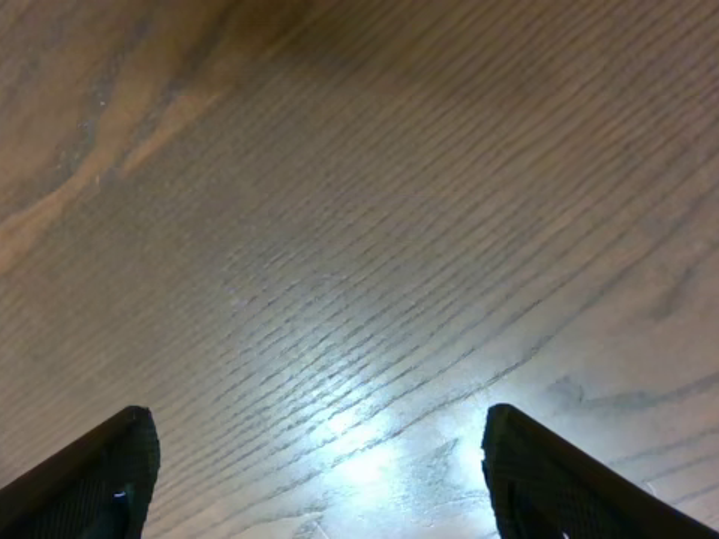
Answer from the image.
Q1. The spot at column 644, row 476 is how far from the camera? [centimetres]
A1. 23.3 centimetres

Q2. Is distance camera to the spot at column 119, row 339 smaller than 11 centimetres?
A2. no

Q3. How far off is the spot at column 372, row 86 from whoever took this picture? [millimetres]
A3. 188 millimetres

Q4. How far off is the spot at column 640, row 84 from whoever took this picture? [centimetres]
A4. 19.0 centimetres

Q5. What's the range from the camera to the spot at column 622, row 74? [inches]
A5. 7.4 inches

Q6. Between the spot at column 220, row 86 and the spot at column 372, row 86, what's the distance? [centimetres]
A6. 5.9 centimetres

